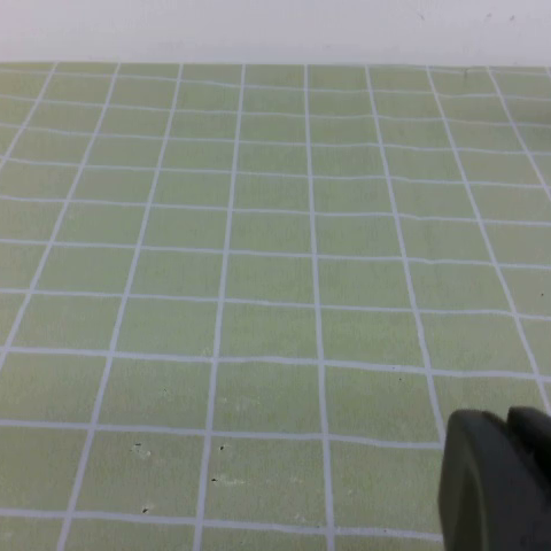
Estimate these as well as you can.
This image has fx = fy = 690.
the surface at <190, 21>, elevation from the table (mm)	30
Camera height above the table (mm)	233
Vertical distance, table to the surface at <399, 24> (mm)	28
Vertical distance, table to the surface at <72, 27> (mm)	25
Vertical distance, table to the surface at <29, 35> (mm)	18
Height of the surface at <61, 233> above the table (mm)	0
